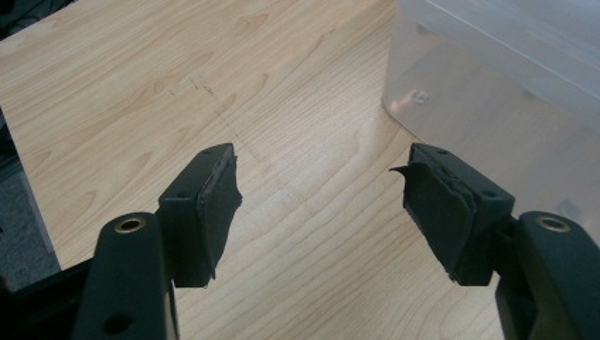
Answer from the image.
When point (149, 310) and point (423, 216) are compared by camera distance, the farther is point (423, 216).
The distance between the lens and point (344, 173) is 22 cm.
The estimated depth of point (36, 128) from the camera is 27 cm.
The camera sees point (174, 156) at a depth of 24 cm.
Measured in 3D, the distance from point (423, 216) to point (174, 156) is 20 cm.
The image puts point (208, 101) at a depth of 26 cm.
